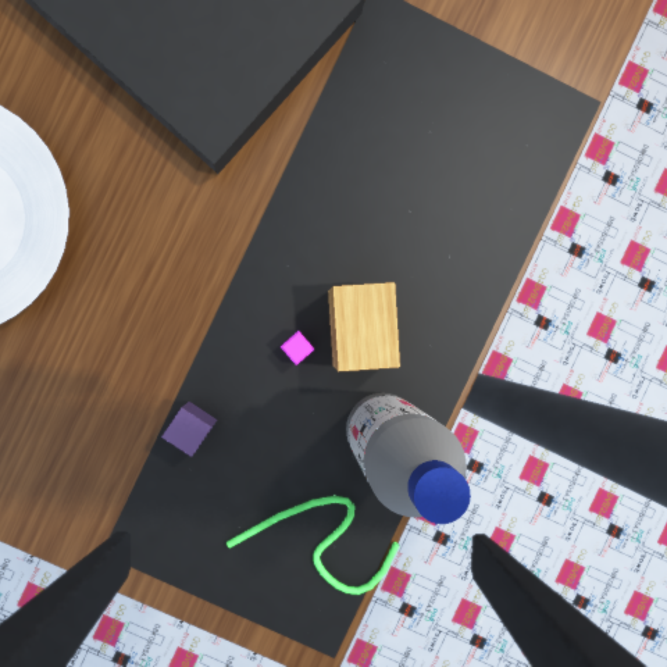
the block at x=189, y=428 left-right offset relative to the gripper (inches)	left 3.5
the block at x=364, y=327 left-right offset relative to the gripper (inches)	right 1.9
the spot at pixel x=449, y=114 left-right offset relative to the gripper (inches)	right 4.9
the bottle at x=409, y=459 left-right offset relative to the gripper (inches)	right 2.4
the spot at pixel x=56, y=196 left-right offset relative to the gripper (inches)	left 7.8
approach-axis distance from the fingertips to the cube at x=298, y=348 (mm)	243
